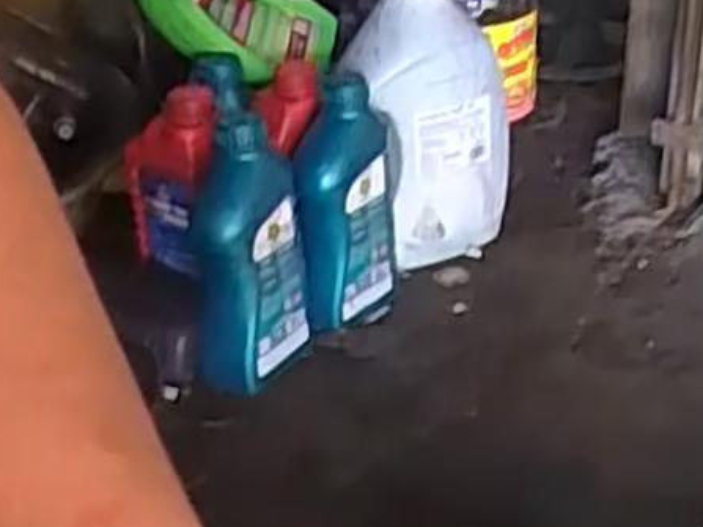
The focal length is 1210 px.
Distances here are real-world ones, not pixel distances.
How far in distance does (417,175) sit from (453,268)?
0.401ft

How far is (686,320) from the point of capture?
112.1cm

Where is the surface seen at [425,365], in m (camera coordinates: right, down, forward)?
(0.067, 0.092, 1.098)

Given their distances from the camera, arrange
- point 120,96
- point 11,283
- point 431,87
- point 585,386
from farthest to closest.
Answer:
1. point 120,96
2. point 431,87
3. point 585,386
4. point 11,283

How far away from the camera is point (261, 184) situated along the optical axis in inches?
41.06

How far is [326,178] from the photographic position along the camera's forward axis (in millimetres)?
1118

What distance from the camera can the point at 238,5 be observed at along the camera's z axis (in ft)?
3.987

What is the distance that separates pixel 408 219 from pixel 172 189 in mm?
241

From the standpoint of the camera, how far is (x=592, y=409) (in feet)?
3.323

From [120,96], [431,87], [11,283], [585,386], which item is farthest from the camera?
[120,96]

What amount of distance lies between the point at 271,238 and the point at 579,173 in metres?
0.522

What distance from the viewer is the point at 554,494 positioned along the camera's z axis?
0.934m

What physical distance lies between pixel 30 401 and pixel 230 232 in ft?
2.423

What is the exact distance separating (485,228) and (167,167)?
0.346m

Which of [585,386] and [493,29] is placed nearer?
[585,386]

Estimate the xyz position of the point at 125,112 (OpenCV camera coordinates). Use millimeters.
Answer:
(-255, -171, 1387)

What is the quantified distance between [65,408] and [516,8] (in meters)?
1.084

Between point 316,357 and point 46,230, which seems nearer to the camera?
point 46,230

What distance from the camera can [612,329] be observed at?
3.708 ft

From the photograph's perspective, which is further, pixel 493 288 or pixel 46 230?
pixel 493 288

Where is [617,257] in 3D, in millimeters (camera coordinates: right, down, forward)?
(275, -6, 1242)

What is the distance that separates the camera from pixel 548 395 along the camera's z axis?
1.056m

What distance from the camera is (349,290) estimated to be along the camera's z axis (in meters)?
1.148
